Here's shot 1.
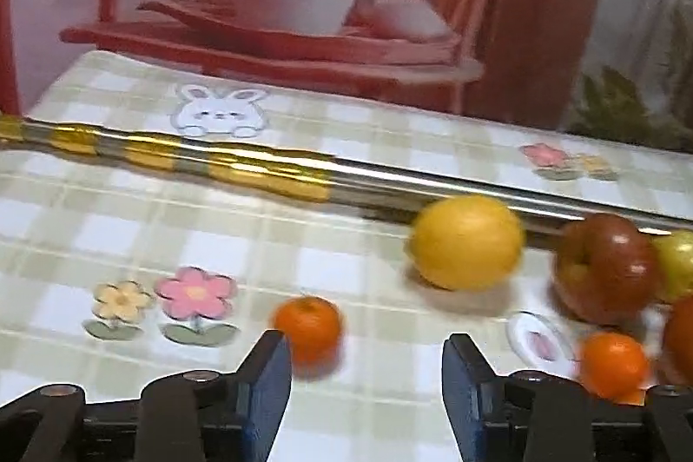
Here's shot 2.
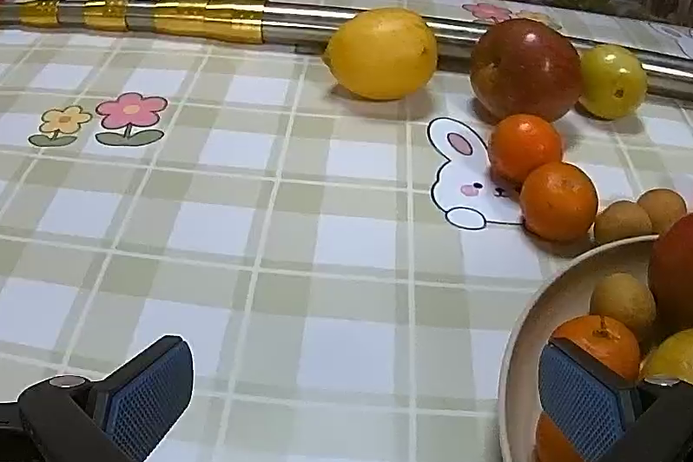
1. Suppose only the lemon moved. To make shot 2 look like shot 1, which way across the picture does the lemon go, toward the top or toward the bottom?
toward the bottom
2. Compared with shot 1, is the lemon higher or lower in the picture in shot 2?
higher
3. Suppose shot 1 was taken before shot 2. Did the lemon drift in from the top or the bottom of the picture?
the bottom
